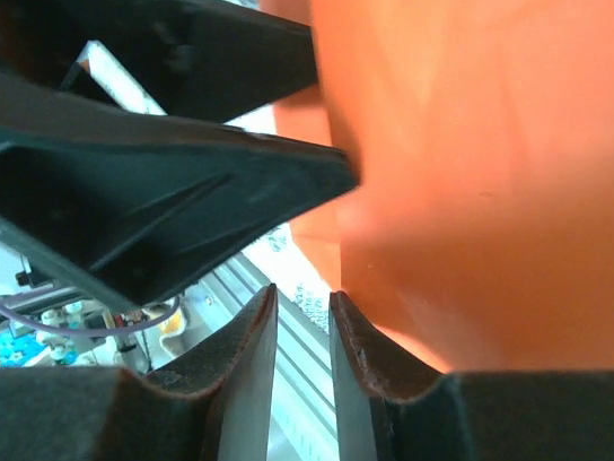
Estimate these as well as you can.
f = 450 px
What's the range from the camera to the surface at x=31, y=214?
Options: 4.5 inches | 3.0 inches | 6.6 inches | 9.8 inches
=> 4.5 inches
Find the depth of the surface at x=310, y=52.
Options: 11.2 inches | 3.6 inches | 2.1 inches | 6.4 inches
=> 6.4 inches
Between the surface at x=523, y=357 and the surface at x=31, y=214, how far is it?
Options: 5.3 inches | 2.5 inches
=> 5.3 inches
Figure out the depth difference between the surface at x=523, y=357 and the closer surface at x=610, y=170
Options: 1.2 inches | 0.6 inches
=> 1.2 inches
What's the distance to the surface at x=353, y=331 from the camera position?
Options: 7.7 inches | 2.1 inches | 14.8 inches | 4.0 inches
=> 4.0 inches
